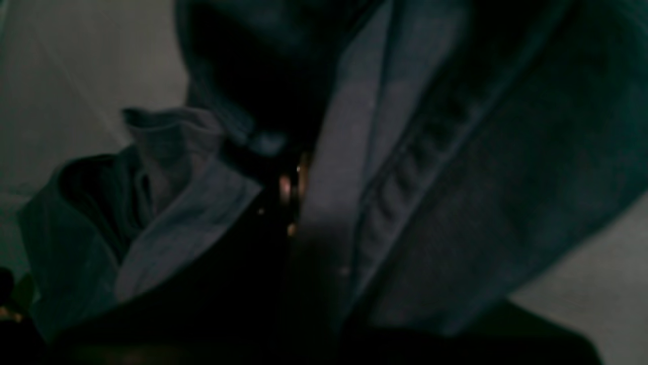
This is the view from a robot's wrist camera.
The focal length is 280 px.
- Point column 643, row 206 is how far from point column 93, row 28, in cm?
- 39.6 cm
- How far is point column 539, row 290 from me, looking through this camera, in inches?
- 4.7 in
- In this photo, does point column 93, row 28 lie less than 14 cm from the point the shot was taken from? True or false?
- false
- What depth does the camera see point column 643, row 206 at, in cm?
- 11.0 cm
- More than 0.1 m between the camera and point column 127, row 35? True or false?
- true
